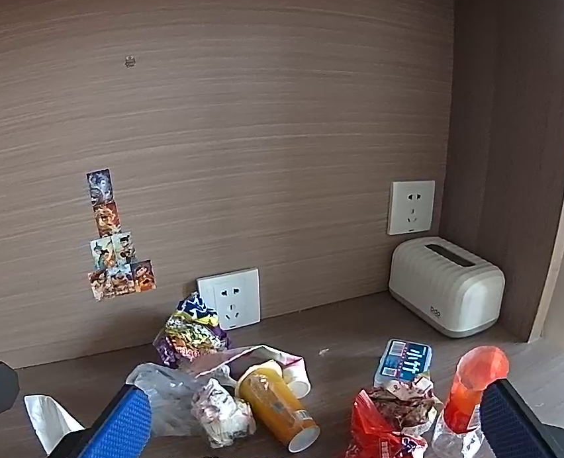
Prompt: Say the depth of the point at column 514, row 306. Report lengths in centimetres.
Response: 51.1cm.

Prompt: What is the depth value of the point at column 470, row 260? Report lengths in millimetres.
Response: 543mm.

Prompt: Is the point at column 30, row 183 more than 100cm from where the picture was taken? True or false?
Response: False.

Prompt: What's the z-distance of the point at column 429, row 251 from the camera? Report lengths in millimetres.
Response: 570mm.

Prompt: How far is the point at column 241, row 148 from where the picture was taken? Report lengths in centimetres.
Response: 49.4cm.

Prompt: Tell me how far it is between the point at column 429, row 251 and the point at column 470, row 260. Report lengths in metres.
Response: 0.064m.

